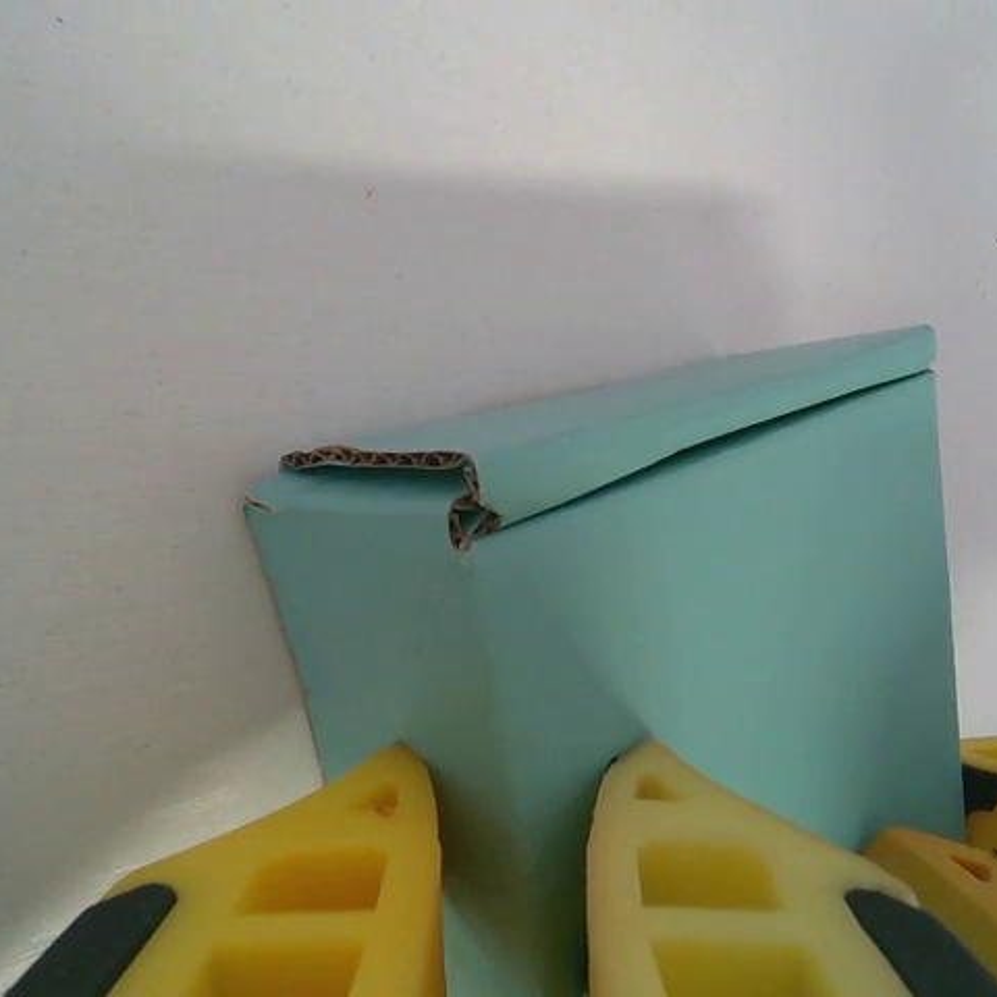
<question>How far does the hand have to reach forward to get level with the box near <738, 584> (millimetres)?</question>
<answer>18 millimetres or so.</answer>
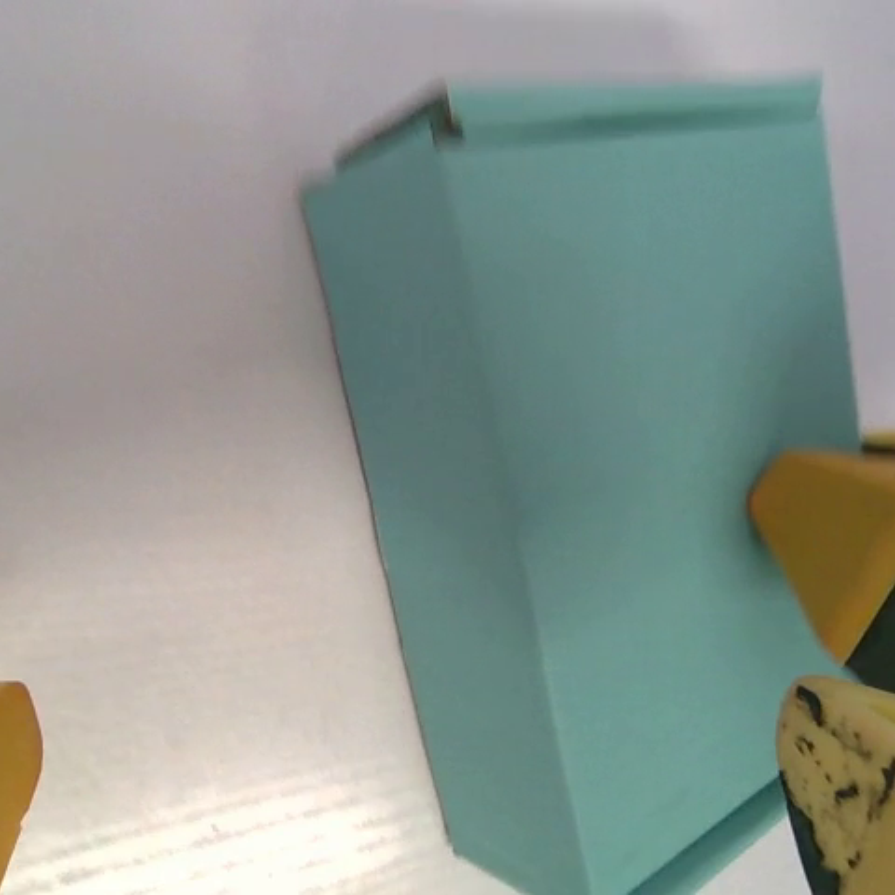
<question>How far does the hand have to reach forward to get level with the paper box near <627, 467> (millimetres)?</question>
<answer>50 millimetres or so.</answer>
